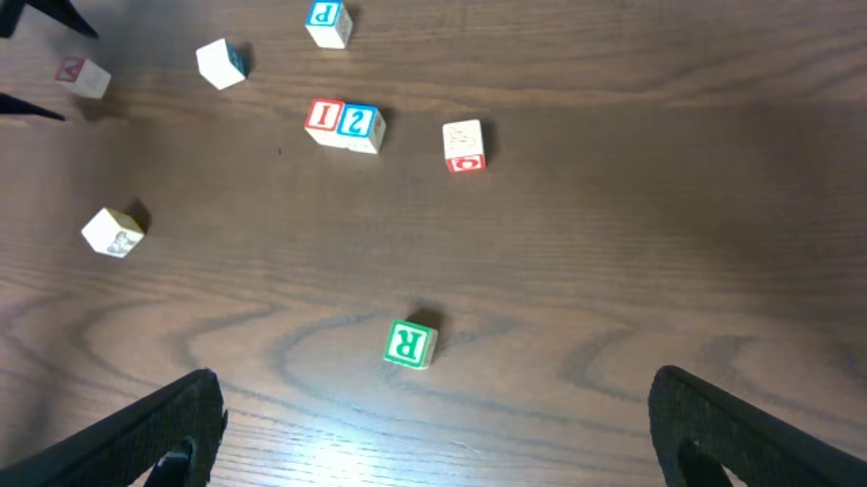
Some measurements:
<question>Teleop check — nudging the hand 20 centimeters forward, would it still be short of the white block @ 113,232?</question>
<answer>yes</answer>
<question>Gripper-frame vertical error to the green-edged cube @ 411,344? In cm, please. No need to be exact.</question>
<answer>13 centimeters down</answer>
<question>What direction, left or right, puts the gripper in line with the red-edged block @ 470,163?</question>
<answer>right</answer>
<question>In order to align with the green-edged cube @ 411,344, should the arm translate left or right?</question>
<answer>left</answer>
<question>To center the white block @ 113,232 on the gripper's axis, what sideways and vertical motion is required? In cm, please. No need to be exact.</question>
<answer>28 centimeters left, 8 centimeters down</answer>
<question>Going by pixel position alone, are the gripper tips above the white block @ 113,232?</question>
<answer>no</answer>
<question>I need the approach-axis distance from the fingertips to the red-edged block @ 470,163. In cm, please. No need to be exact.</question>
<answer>about 27 centimeters</answer>
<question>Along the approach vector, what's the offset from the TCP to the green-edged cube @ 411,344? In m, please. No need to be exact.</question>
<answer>about 0.18 meters</answer>
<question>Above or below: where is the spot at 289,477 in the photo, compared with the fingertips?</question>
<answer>below</answer>
